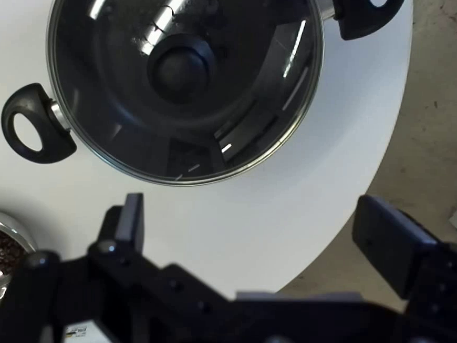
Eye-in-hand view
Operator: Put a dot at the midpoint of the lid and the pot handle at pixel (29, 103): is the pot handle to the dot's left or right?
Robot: Left.
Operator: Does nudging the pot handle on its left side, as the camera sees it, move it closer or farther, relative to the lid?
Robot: Closer.
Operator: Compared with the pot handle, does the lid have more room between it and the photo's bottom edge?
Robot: Yes.
